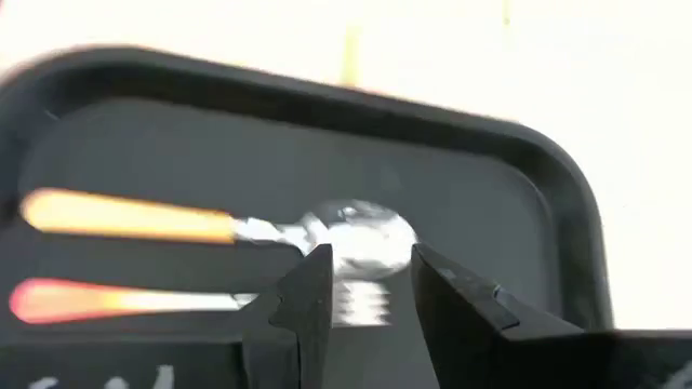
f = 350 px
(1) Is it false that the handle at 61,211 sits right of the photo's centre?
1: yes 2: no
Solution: 1
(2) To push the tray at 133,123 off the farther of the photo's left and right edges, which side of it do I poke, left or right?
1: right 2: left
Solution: 2
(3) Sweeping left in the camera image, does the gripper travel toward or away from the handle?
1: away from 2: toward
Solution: 2
